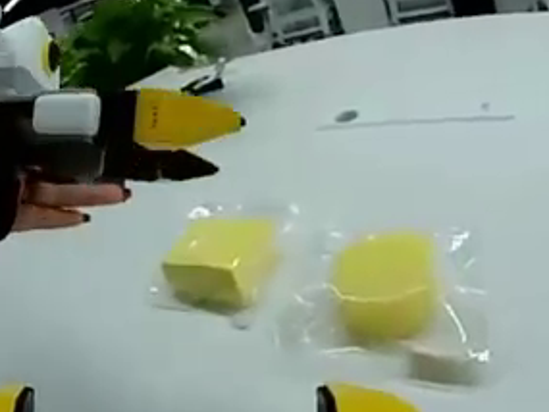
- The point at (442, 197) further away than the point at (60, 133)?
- Yes
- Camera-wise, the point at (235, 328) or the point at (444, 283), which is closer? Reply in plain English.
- The point at (444, 283) is closest.
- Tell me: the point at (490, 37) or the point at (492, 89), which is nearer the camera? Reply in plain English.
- The point at (492, 89).
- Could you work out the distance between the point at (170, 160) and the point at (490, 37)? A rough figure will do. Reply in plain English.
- Estimated: 78 centimeters.
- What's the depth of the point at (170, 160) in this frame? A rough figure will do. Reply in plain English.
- 26 centimeters, roughly.
